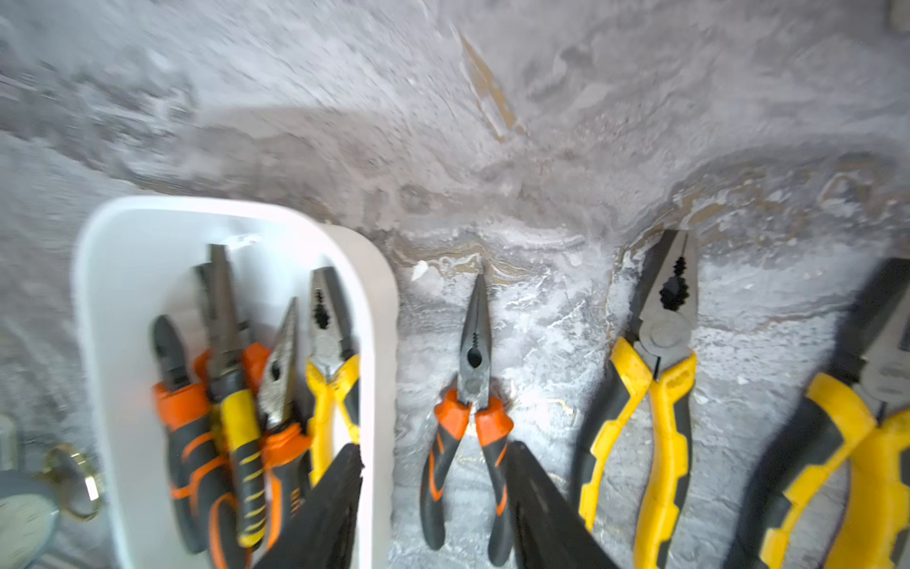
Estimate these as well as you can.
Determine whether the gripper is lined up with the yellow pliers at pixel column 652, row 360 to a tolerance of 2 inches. No.
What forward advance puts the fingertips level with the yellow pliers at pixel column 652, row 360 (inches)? 2.3
